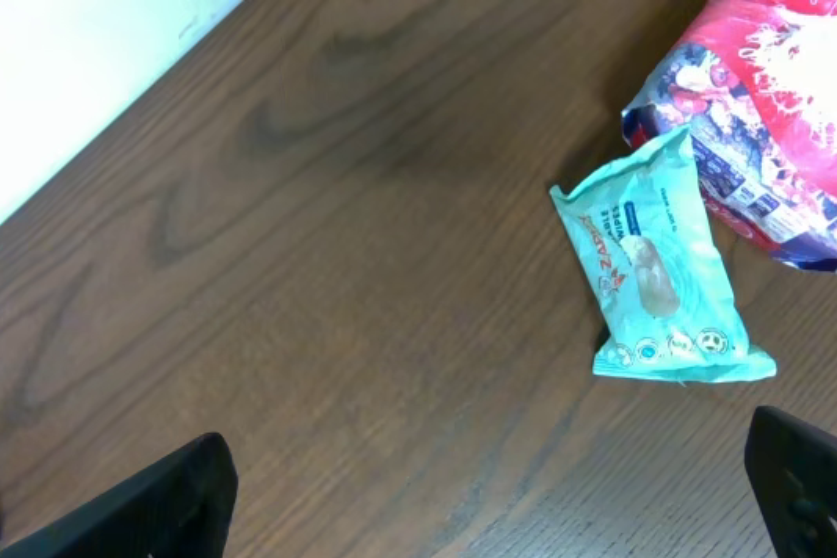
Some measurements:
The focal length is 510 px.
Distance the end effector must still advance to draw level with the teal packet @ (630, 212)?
17.2 cm

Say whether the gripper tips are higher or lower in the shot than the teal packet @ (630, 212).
Lower

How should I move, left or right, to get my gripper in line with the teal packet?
Right

